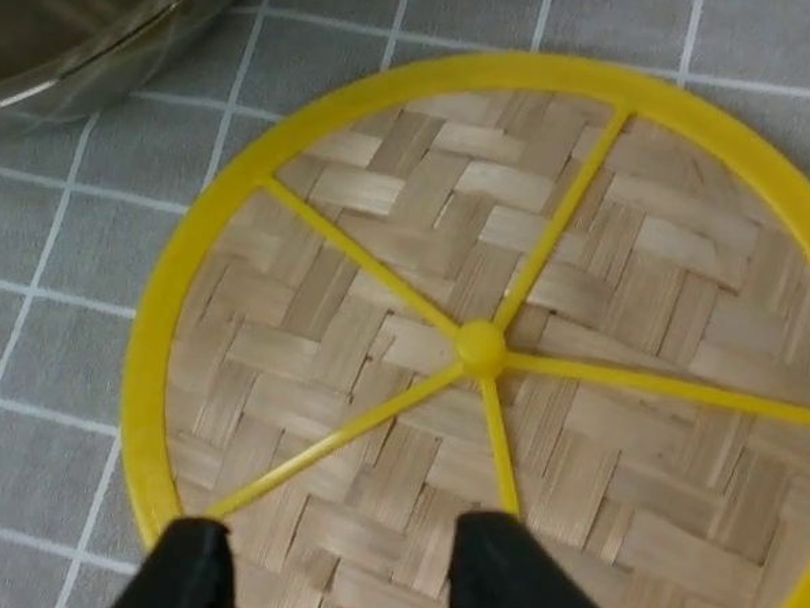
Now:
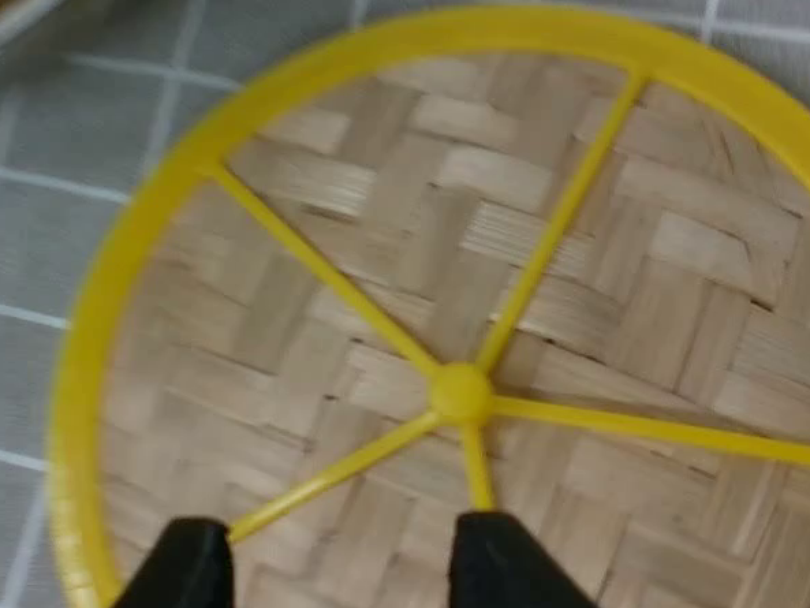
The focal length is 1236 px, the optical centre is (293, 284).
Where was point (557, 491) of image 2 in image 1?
[560, 432]
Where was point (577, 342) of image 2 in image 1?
[575, 313]
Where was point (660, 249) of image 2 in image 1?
[643, 244]
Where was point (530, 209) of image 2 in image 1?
[535, 210]
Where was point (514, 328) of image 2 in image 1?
[523, 301]
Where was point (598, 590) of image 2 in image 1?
[593, 515]
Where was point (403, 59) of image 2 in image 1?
[426, 94]
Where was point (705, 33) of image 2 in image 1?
[680, 81]
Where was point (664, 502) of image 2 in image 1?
[648, 444]
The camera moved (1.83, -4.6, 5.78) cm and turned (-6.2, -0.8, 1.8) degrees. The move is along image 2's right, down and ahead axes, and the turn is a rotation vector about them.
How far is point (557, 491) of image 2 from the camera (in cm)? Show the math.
Match in image 1: (560, 432)
Lens distortion: small
Without the rotation = (560, 432) rotated by (6.2, 0.8, -1.8) degrees = (579, 289)
Parallax in y = 289 - 491 = -202 px
Pixels from centre = 289 - 284 = 5 px
Depth = (focal length · move down - pixels from centre · move ahead) / parallax = (1236 · (-4.6) - 5 · 5.78) / (-202) = (-5685.6 - 28.9) / (-202) = -5714.5 / (-202) = 28.3 cm
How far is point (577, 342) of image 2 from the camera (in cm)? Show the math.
Match in image 1: (575, 313)
Lens distortion: small
Without the rotation = (575, 313) rotated by (6.2, 0.8, -1.8) degrees = (593, 170)
Parallax in y = 170 - 342 = -172 px
Pixels from centre = 170 - 284 = -114 px
Depth = (focal length · move down - pixels from centre · move ahead) / parallax = (1236 · (-4.6) - (-114) · 5.78) / (-172) = (-5685.6 - (-658.92)) / (-172) = -5026.68 / (-172) = 29.2 cm
